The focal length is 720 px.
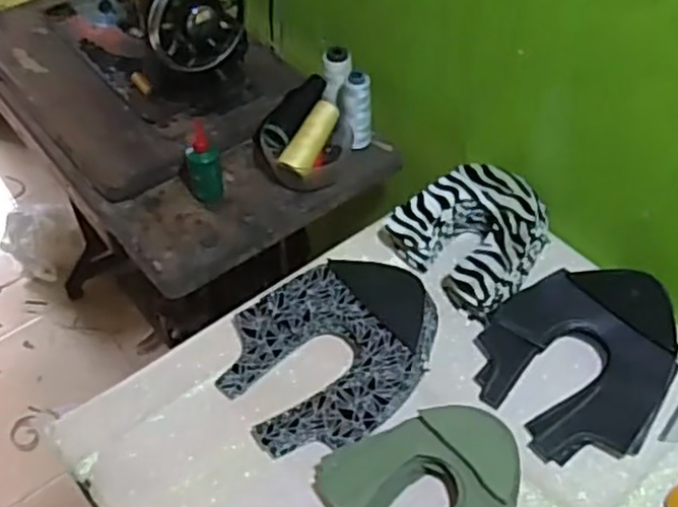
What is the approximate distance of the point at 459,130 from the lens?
0.959 m

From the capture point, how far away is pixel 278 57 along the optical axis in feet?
3.729

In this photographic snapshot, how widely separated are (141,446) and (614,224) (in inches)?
22.60

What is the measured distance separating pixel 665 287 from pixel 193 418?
53.8 cm

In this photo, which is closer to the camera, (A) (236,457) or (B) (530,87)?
(A) (236,457)

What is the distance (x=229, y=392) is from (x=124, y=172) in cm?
36.9

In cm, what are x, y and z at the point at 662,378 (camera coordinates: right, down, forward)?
(32.9, 12.7, 73.4)

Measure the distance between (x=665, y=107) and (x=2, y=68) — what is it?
0.933 meters

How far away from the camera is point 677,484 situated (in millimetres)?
695

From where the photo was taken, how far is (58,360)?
66.40 inches

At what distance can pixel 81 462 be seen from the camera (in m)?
0.713

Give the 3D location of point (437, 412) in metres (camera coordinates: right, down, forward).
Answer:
(0.096, 0.154, 0.700)

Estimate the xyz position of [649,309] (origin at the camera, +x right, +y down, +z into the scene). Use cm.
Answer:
(33.0, 6.0, 76.9)

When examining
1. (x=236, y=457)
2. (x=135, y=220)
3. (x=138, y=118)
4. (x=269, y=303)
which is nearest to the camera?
(x=236, y=457)

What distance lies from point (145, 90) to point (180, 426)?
536 millimetres

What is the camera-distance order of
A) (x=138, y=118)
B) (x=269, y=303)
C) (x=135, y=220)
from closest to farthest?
(x=269, y=303), (x=135, y=220), (x=138, y=118)

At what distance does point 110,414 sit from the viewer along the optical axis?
0.740m

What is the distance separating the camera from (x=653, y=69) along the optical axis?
0.687 meters

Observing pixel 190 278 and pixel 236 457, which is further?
pixel 190 278

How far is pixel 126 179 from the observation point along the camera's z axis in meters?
0.959

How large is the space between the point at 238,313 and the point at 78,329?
3.536 feet

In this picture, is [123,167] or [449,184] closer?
[449,184]

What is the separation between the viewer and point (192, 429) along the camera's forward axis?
2.415ft
